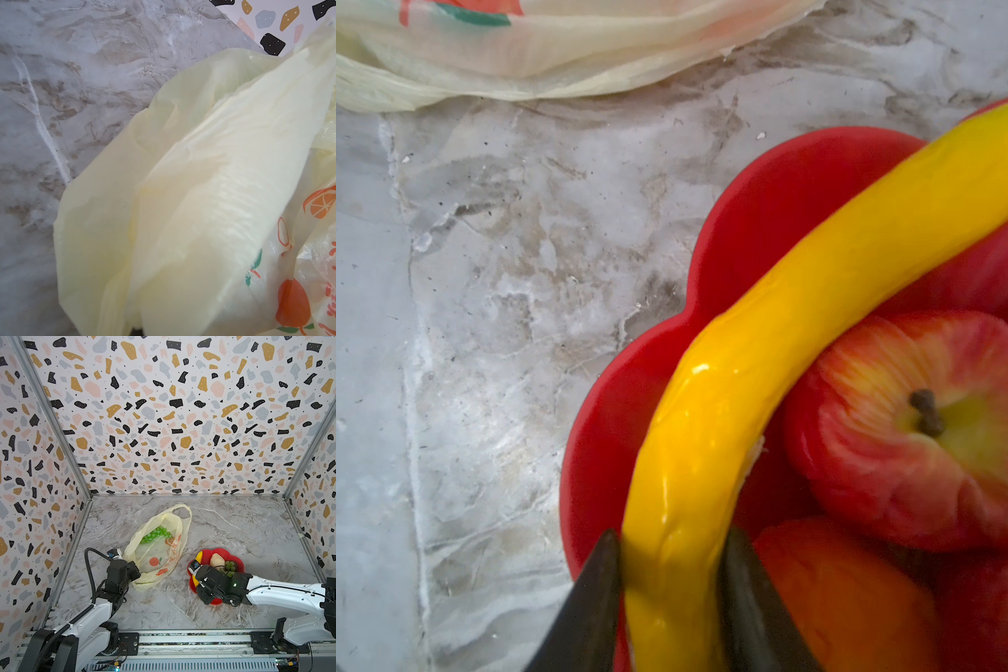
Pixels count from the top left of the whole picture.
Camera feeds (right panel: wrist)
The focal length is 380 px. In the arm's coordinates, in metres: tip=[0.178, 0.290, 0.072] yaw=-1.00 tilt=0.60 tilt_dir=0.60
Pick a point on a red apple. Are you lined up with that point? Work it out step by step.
Red apple: pixel (929, 429)
Where the gripper would land if lowered vertically: (675, 548)
Offset right in the picture ≈ 0.061 m
Offset up in the picture ≈ 0.029 m
Picture right, in the arm's axes = (cos(yaw), sin(yaw)) = (cos(-1.00), sin(-1.00)) = (0.540, -0.841)
Picture up, in the arm's axes = (-sin(yaw), cos(yaw)) = (0.841, 0.540)
Move = offset right · picture right + offset up · picture up = 0.061 · (0.540, -0.841) + 0.029 · (0.841, 0.540) = (0.057, -0.036) m
Goal = tip + move = (0.178, 0.290) + (0.057, -0.036) = (0.235, 0.254) m
Length of the move = √(0.057² + (-0.036)²) = 0.067 m
Lined up (within 0.02 m)? 0.067 ≥ 0.02, so no
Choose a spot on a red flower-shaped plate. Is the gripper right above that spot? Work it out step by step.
Red flower-shaped plate: pixel (784, 174)
Where the gripper would land if lowered vertically: (675, 548)
Offset right in the picture ≈ 0.032 m
Offset up in the picture ≈ 0.098 m
Picture right, in the arm's axes = (cos(yaw), sin(yaw)) = (cos(-1.00), sin(-1.00)) = (0.540, -0.841)
Picture up, in the arm's axes = (-sin(yaw), cos(yaw)) = (0.841, 0.540)
Move = offset right · picture right + offset up · picture up = 0.032 · (0.540, -0.841) + 0.098 · (0.841, 0.540) = (0.100, 0.026) m
Goal = tip + move = (0.178, 0.290) + (0.100, 0.026) = (0.278, 0.316) m
Length of the move = √(0.100² + 0.026²) = 0.103 m
Lined up (within 0.02 m)? 0.103 ≥ 0.02, so no
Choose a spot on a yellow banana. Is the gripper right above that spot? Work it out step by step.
Yellow banana: pixel (841, 261)
Where the gripper would land if lowered vertically: (675, 548)
Offset right in the picture ≈ 0.038 m
Offset up in the picture ≈ 0.065 m
Picture right, in the arm's axes = (cos(yaw), sin(yaw)) = (cos(-1.00), sin(-1.00)) = (0.540, -0.841)
Picture up, in the arm's axes = (-sin(yaw), cos(yaw)) = (0.841, 0.540)
Move = offset right · picture right + offset up · picture up = 0.038 · (0.540, -0.841) + 0.065 · (0.841, 0.540) = (0.075, 0.003) m
Goal = tip + move = (0.178, 0.290) + (0.075, 0.003) = (0.253, 0.293) m
Length of the move = √(0.075² + 0.003²) = 0.075 m
Lined up (within 0.02 m)? 0.075 ≥ 0.02, so no
